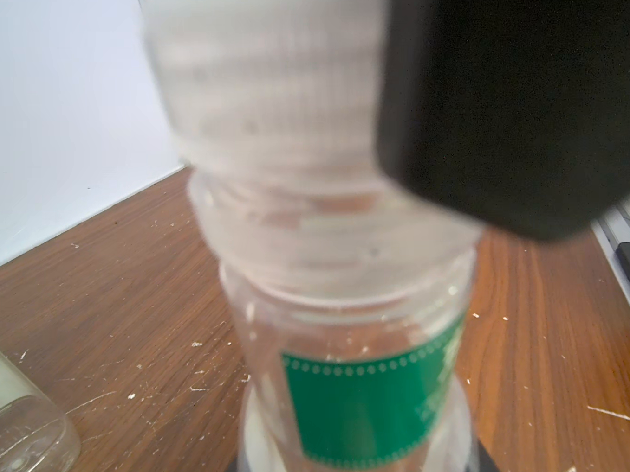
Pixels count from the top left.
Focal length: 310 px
How distant is the spot at pixel <553, 266> from the spot at pixel <61, 353>?
A. 29 cm B. 48 cm
B.
Is the spot at pixel <628, 405> or the spot at pixel <61, 353> the nearer one?
A. the spot at pixel <628, 405> B. the spot at pixel <61, 353>
A.
What depth would a depth sensor at the camera report for the spot at pixel <123, 103>?
A. 99 cm B. 60 cm
B.
Depth of the spot at pixel <480, 169> from the viewer, in cm?
3 cm
Distance from camera: which is greater, the spot at pixel <33, 427> or the spot at pixel <465, 65>?
A. the spot at pixel <465, 65> B. the spot at pixel <33, 427>
B.
Estimate depth: the spot at pixel <553, 266>.
A. 62 cm B. 30 cm C. 43 cm D. 21 cm
B.
